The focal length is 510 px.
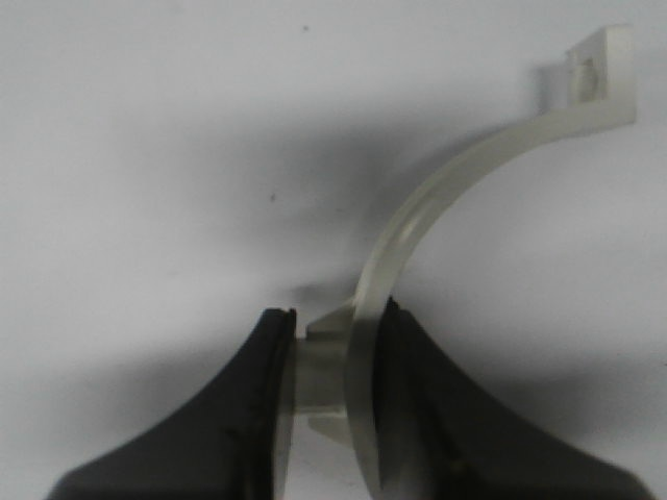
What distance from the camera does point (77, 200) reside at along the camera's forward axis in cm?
13.5

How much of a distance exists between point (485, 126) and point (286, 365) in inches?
3.29

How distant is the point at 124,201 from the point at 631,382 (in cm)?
14.9

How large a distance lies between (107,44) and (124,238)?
0.166ft

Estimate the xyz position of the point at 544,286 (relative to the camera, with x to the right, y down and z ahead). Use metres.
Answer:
(0.058, 0.017, 0.143)

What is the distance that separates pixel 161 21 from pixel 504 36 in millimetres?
91

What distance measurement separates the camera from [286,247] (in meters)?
0.139

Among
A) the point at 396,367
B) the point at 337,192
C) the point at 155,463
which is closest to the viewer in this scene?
the point at 155,463

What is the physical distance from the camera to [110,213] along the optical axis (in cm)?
13.6

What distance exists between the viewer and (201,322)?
0.455ft

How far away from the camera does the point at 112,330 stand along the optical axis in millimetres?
137

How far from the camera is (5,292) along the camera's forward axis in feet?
0.444

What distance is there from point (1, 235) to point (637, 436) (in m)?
0.182

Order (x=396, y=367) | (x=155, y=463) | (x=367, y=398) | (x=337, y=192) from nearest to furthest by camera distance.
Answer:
(x=155, y=463), (x=396, y=367), (x=367, y=398), (x=337, y=192)

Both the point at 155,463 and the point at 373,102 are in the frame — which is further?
the point at 373,102

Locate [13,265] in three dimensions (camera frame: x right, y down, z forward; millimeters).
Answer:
(-84, 10, 135)

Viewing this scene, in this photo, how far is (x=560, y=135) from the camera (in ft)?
0.389

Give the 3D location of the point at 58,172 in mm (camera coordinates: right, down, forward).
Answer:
(-72, -14, 135)

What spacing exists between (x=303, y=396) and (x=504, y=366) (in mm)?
59

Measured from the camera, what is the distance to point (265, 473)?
7.4 centimetres

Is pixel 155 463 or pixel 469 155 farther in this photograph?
pixel 469 155

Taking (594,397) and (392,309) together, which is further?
(594,397)

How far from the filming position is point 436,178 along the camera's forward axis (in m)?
0.121
